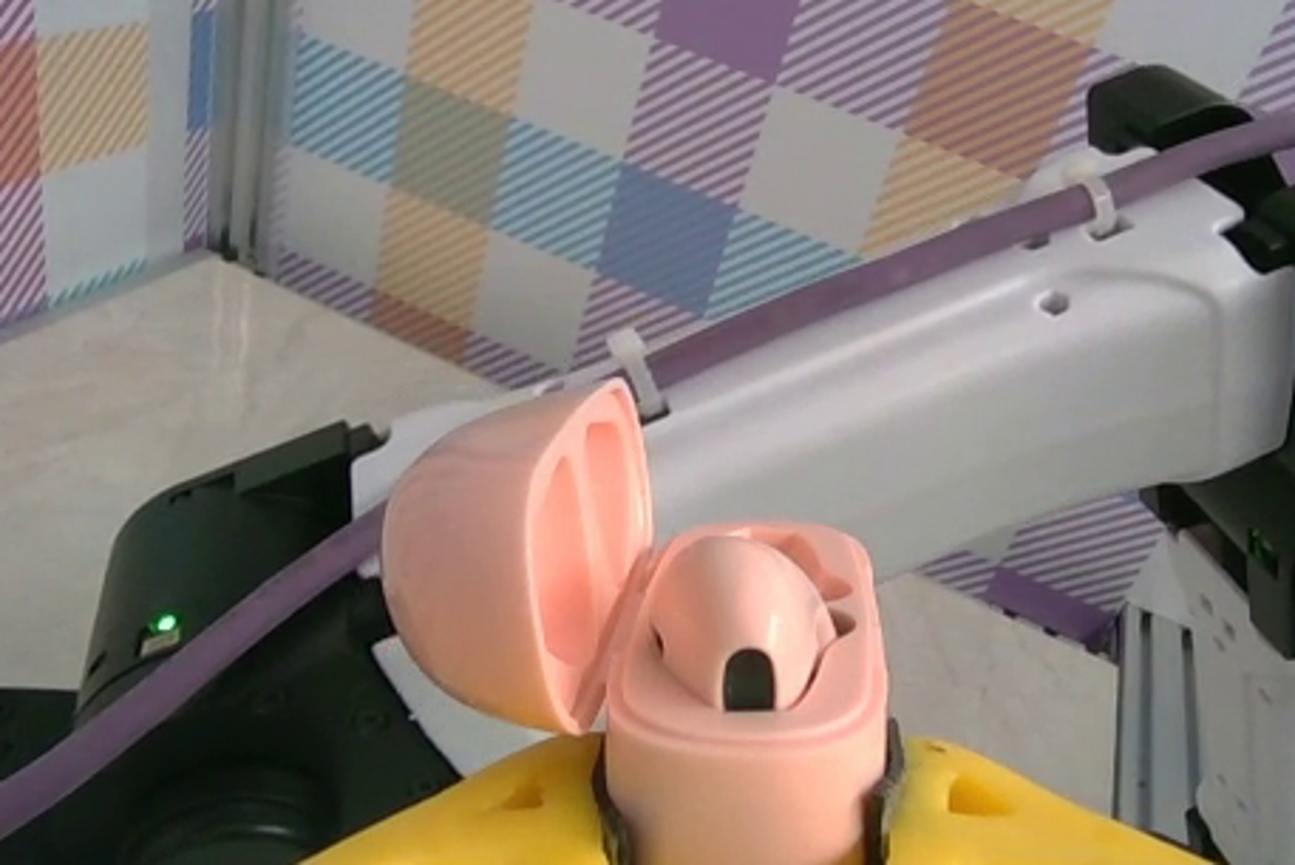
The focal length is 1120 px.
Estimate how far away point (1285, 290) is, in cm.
20.1
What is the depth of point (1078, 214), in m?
0.212
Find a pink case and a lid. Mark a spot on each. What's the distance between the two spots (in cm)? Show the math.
Pink case: at (536, 602), depth ≈ 7.9 cm
Lid: at (517, 528), depth ≈ 7.8 cm
Offset in the image plane ≈ 0.5 cm
Depth offset = 7.9 − 7.8 = 0.1 cm
Distance = √(offset in the image plane² + depth offset²) = √(0.5² + 0.1²) = 0.5 cm
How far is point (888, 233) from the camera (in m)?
0.738
